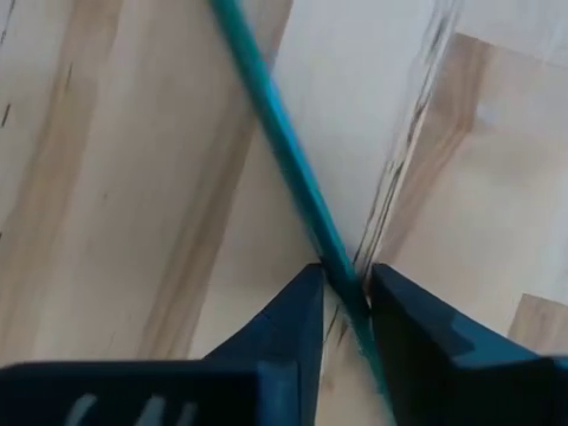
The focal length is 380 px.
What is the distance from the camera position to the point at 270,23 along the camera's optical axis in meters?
0.099

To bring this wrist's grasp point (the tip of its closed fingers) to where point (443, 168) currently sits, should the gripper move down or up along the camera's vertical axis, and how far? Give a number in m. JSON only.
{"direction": "up", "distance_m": 0.030}

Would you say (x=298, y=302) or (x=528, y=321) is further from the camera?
(x=528, y=321)

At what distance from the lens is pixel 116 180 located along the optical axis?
10.5cm

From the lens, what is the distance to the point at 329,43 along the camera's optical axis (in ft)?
0.323

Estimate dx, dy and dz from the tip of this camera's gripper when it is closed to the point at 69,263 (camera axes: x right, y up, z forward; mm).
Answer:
(-77, 5, 0)

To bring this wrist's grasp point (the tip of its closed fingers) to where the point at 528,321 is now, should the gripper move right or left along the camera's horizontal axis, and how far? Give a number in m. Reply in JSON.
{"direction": "right", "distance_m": 0.048}

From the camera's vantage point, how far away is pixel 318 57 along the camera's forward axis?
0.324ft

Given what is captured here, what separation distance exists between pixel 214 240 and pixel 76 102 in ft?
0.167

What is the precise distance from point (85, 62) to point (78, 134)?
0.061 ft

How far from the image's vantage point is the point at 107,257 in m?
0.107

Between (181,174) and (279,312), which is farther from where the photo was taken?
(181,174)

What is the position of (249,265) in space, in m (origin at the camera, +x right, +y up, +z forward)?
(-0.009, -0.014, 0.104)

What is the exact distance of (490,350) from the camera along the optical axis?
5.8 centimetres

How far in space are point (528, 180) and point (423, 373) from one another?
0.064 m

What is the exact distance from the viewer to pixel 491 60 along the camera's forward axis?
0.314 feet

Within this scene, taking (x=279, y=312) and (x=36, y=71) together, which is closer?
(x=279, y=312)

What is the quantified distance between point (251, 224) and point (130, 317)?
1.67 inches

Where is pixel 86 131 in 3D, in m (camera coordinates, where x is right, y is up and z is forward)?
(-0.051, 0.021, 0.105)

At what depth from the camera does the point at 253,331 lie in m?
0.068

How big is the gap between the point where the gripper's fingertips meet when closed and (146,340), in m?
0.060

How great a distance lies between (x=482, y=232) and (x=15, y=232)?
4.94 inches

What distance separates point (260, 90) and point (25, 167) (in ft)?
0.216

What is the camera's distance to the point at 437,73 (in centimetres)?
9.7

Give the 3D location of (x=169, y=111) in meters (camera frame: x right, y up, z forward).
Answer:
(-0.030, 0.026, 0.103)
